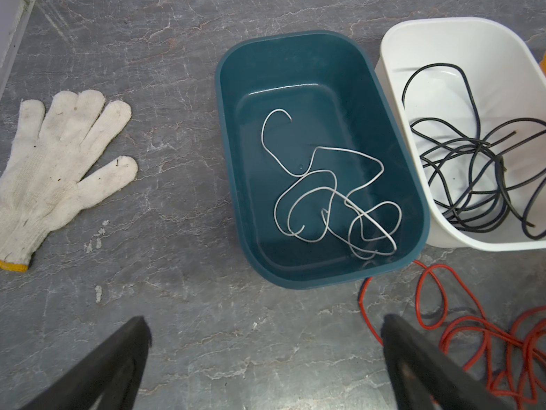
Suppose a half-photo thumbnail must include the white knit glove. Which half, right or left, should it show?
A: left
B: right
A
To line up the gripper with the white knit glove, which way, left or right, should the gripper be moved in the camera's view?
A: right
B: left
B
